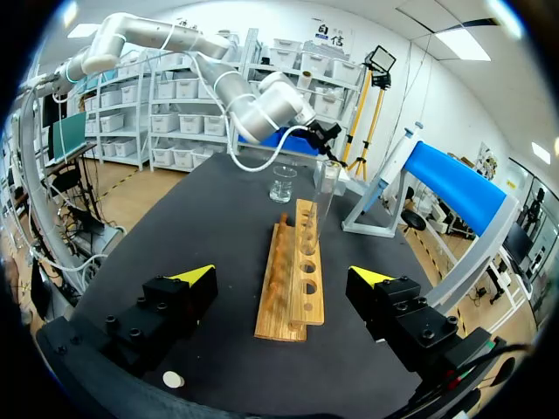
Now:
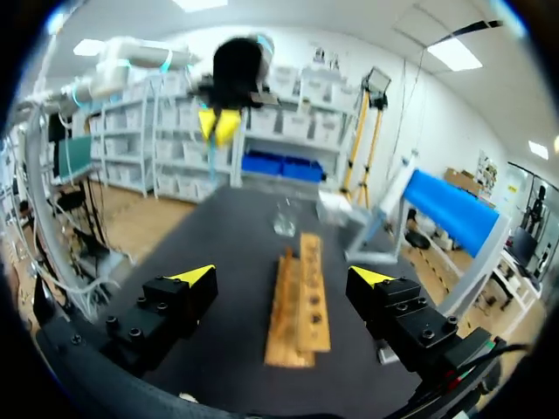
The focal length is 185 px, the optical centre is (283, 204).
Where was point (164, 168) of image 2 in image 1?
[160, 140]
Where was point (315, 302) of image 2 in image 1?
[310, 270]
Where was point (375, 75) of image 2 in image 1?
[379, 53]
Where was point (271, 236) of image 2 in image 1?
[266, 203]
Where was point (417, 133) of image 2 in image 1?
[419, 115]
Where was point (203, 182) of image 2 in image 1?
[200, 153]
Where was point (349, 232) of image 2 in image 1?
[347, 203]
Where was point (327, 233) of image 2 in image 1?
[324, 202]
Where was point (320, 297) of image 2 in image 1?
[316, 265]
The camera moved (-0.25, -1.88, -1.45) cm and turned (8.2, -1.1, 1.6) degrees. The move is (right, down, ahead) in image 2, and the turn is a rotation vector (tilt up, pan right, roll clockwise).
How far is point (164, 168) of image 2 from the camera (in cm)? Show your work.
Same point in image 1: (160, 140)
Lens distortion: too large to triangulate
Depth ≈ 224.5 cm
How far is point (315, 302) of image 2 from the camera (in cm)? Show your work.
Same point in image 1: (310, 270)
Lens distortion: too large to triangulate
Depth ≈ 22.6 cm
